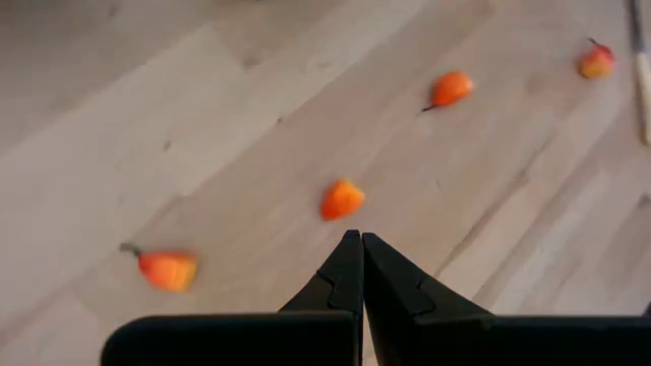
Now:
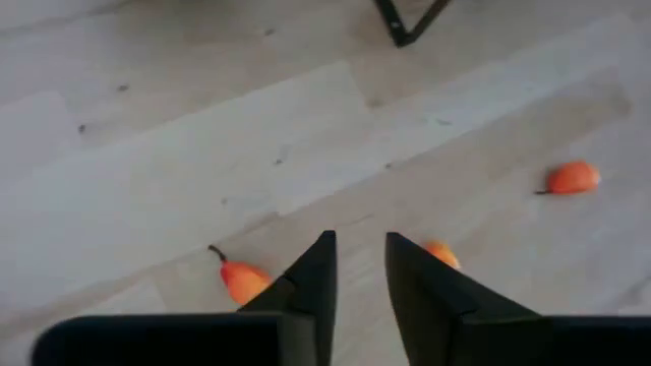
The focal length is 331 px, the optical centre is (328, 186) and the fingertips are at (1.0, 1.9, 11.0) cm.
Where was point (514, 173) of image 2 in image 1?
[398, 97]
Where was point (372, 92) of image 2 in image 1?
[245, 50]
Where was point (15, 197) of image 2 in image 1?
out of view
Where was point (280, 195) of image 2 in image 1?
[177, 178]
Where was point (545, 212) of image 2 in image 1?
[433, 127]
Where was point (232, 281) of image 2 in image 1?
[151, 272]
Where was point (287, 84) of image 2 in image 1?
[152, 64]
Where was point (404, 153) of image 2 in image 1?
[291, 104]
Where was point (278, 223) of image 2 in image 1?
[184, 205]
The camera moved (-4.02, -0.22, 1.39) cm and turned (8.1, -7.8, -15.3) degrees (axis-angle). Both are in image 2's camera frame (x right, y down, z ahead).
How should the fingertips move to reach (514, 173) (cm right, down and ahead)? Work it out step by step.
Match in image 1: (398, 97)
Lens distortion: small
Without the rotation = (398, 97) rotated by (-8.1, 7.8, 15.3) degrees = (460, 170)
Disparity in x = 460 − 514 = -54 px
Pixels from centre = 460 − 328 = 132 px
Depth = (focal length × move right − pixels from centre × move ahead) / disparity = (331 × (-4.02) − 132 × 1.39) / (-54) = (-1330.62 − 183.48) / (-54) = -1514.1 / (-54) = 28.0 cm
Right of the camera ≈ 15.9 cm
Down from the camera ≈ -1.1 cm
Offset = (right, down, depth) − fingertips = (15.9, -1.1, 28.0) − (1.0, 1.9, 11.0) = (14.9, -3.0, 17.0) cm
Between the fingers? no
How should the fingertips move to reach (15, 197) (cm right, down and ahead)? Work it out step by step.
Match in image 1: out of view, so can't triangulate
Estimated depth ≈ 20.1 cm
Right of the camera ≈ -19.3 cm
Down from the camera ≈ 0.7 cm
Offset = (right, down, depth) − fingertips = (-19.3, 0.7, 20.1) − (1.0, 1.9, 11.0) = (-20.3, -1.2, 9.1) cm
Between the fingers? no
